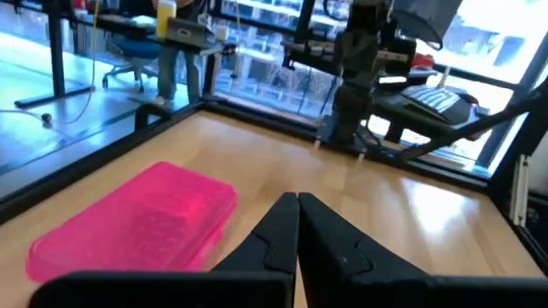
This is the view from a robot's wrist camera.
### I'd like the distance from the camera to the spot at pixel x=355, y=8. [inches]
about 22.0 inches

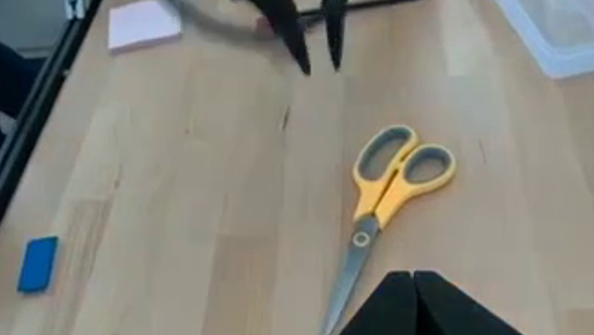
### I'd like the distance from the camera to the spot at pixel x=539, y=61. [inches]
about 20.2 inches

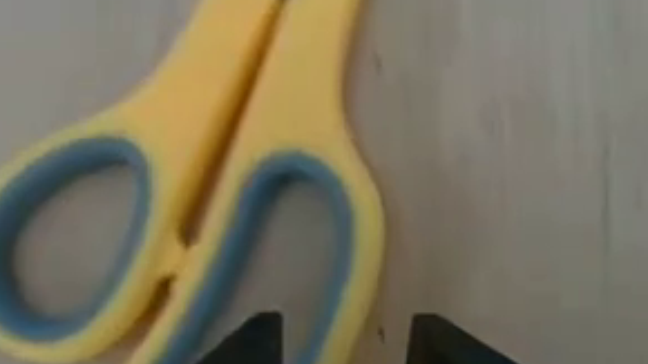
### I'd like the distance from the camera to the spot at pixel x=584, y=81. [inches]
about 4.9 inches

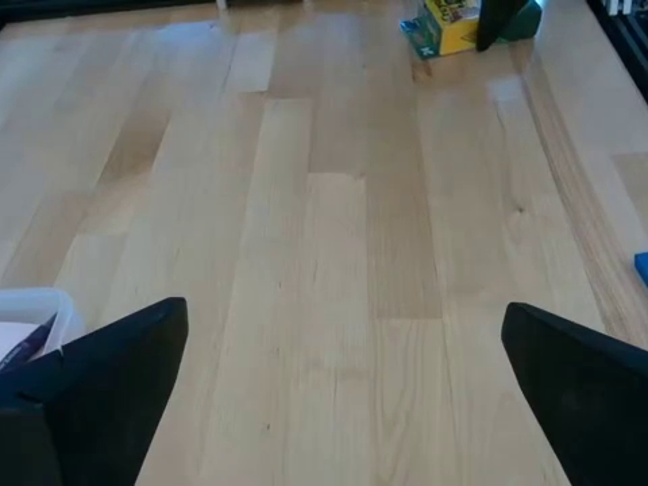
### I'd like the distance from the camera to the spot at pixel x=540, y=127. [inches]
about 14.7 inches

